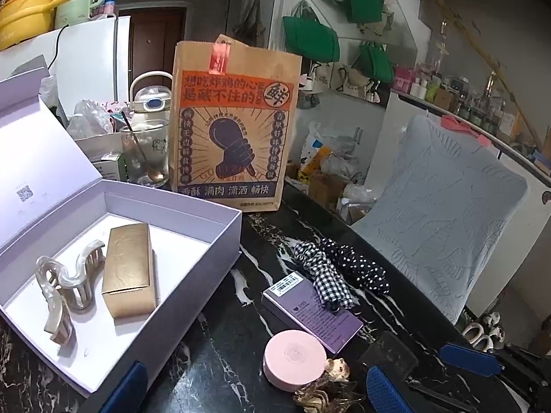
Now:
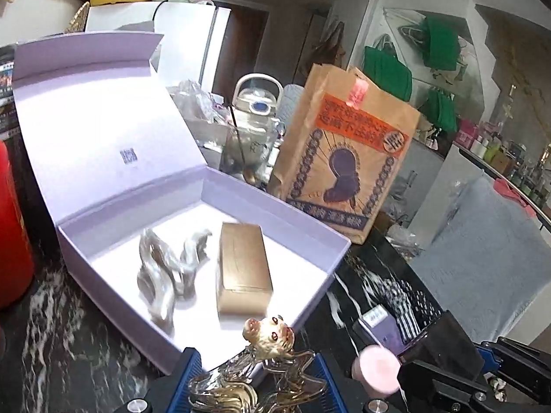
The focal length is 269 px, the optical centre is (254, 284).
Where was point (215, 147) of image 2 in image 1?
[112, 157]
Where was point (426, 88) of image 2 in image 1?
[356, 45]
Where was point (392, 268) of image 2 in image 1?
[317, 228]
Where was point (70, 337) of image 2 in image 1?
[3, 370]
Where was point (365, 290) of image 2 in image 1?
[280, 258]
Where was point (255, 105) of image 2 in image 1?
[149, 104]
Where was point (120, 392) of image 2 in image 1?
[41, 409]
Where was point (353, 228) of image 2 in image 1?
[261, 196]
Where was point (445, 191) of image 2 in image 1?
[392, 140]
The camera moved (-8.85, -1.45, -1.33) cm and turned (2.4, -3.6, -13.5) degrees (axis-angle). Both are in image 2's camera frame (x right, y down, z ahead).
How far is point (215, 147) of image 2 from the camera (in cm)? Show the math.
Match in image 1: (112, 157)
Lens distortion: too large to triangulate
Depth ≈ 37.4 cm
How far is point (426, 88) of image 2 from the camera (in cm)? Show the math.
Match in image 1: (356, 45)
Lens distortion: too large to triangulate
Depth ≈ 149.5 cm
